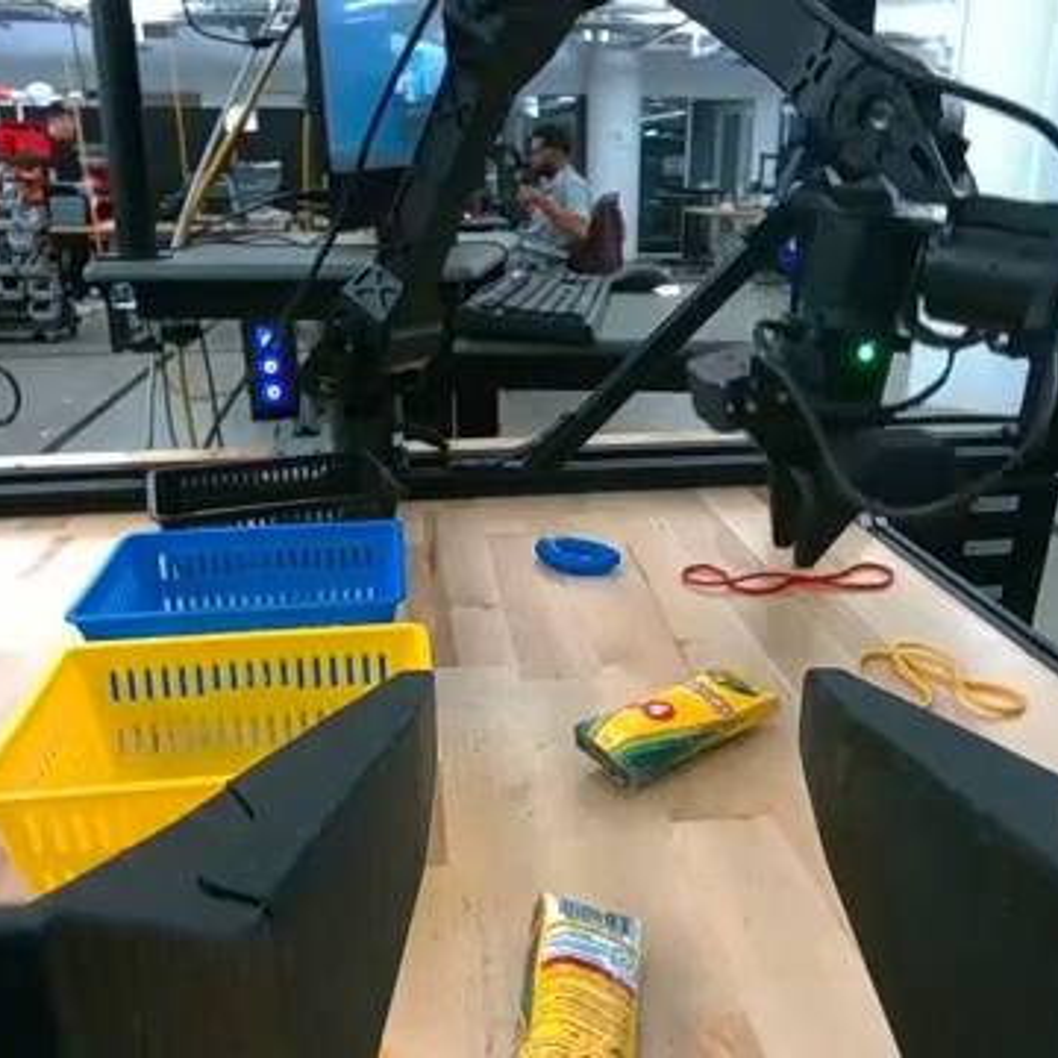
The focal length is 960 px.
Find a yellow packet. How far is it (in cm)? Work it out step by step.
Position in the image: (586, 938)
Endpoints: (528, 975), (636, 980)
Size in the image = √((636 - 528)² + (980 - 975)²) = 108 px
Physical size ≈ 3.2 cm
Distance from the camera = focal length × physical size / size in the image = 960 × 3.2 / 108 = 28.4 cm
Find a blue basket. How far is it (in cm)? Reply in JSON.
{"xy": [189, 583], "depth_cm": 53.2}
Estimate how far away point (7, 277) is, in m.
4.719
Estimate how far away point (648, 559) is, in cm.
63.6
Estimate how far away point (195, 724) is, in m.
0.403
